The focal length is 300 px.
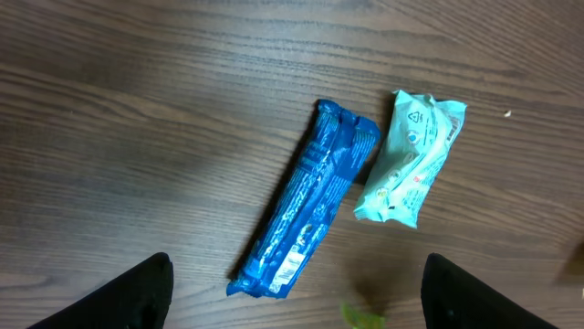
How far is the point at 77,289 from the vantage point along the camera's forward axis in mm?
251

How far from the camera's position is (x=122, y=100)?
0.21 m

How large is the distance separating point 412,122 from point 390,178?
50 mm

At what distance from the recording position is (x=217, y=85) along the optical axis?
8.91 inches

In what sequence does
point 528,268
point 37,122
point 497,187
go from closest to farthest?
point 37,122
point 497,187
point 528,268

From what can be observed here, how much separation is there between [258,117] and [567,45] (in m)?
0.33

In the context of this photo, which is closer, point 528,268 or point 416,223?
point 416,223

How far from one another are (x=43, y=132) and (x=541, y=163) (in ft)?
1.63

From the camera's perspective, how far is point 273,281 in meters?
0.27

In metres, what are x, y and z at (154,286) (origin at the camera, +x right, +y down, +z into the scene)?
(-0.040, 0.035, 0.084)

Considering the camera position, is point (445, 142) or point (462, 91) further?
point (462, 91)

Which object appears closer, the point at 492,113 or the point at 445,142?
the point at 445,142

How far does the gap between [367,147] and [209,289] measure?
200 millimetres

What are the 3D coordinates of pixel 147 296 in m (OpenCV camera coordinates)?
(-0.040, 0.036, 0.080)

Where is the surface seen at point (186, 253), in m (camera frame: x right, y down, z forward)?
(-0.097, 0.080, 0.267)

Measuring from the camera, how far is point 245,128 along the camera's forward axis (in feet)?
0.80

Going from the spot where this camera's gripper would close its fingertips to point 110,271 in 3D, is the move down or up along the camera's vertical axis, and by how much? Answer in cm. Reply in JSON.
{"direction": "down", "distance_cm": 5.8}

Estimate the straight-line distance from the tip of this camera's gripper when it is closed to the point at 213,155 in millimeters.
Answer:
167

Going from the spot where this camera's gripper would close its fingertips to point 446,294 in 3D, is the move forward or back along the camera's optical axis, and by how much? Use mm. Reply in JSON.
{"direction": "back", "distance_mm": 21}

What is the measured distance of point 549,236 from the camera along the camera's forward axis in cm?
40.6

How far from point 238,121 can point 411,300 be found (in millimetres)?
312

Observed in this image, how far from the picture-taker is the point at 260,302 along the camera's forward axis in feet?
1.01

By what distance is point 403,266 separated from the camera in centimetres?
34.8

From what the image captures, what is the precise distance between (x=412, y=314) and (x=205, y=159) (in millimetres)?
333

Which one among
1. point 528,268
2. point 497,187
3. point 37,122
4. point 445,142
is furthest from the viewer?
point 528,268

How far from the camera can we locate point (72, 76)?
7.86 inches

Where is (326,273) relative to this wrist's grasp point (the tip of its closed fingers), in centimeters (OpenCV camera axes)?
(3.6, 8.3, 22.4)
